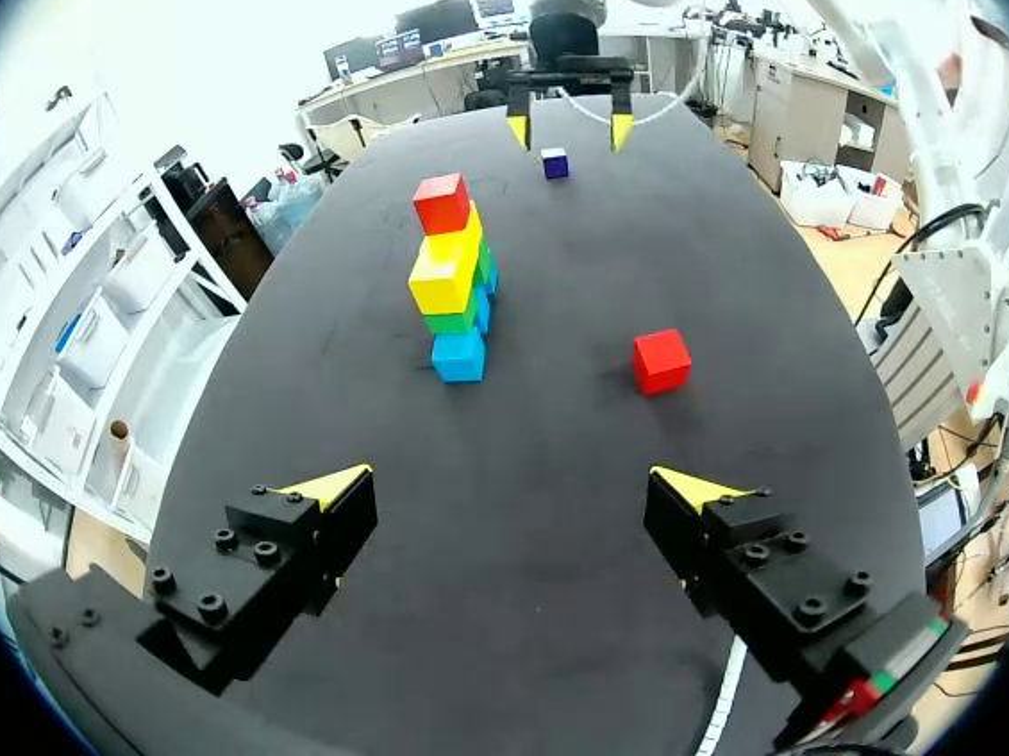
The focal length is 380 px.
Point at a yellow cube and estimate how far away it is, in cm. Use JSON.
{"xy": [441, 277], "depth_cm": 22.1}
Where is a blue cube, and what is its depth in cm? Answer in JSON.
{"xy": [458, 352], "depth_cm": 25.9}
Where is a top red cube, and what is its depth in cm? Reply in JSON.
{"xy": [441, 201], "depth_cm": 23.0}
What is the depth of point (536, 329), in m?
0.300
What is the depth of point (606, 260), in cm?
33.7
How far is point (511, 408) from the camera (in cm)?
25.8
